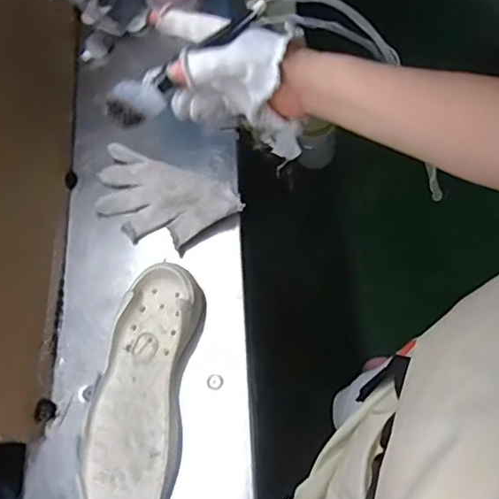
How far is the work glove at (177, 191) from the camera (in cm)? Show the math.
Edges: (105, 167), (238, 213)
Physical size ~ 17.7 cm
Size in the image = sqrt((238 - 105)**2 + (213 - 167)**2) = 141 px
Focal length ~ 570 px
Distance from the camera = focal length * physical size / size in the image = 570 * 17.7 / 141 = 71.6 cm
